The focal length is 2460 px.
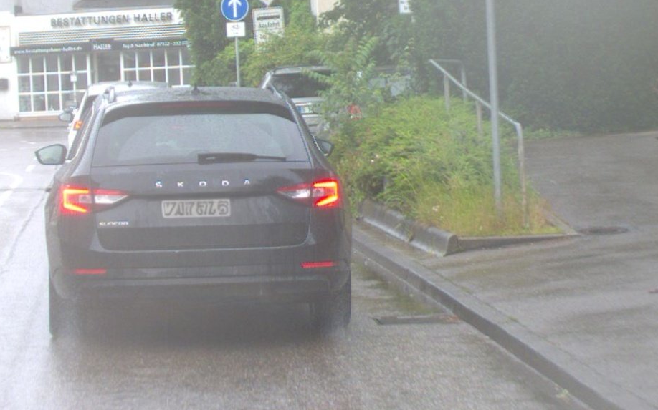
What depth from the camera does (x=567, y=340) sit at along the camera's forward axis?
43.8 ft

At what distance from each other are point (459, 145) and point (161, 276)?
6.53 m

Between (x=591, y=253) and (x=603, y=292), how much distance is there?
3252mm

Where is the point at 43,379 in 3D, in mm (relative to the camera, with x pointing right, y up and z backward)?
(-1524, -926, -13141)

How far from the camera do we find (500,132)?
22.2 meters

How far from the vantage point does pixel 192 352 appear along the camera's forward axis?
46.1 feet

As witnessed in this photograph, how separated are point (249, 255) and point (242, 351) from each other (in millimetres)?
928

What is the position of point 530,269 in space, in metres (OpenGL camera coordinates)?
(1.46, -0.46, -17.75)

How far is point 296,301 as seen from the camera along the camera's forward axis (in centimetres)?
1330

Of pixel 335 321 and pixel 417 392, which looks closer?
pixel 417 392

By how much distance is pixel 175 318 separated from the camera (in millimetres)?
13370

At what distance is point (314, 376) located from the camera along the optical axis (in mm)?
12891

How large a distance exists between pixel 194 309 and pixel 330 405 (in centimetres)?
91

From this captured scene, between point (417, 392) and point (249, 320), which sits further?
point (249, 320)

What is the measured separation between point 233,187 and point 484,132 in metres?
9.41

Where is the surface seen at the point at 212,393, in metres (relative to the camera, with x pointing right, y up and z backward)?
(-0.61, -0.98, -12.89)

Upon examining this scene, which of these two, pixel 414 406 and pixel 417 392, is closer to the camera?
pixel 417 392

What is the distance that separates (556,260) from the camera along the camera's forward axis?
1922 centimetres

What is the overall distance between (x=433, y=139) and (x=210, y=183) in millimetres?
9727

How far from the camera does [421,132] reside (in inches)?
907

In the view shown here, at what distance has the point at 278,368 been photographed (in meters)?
13.4
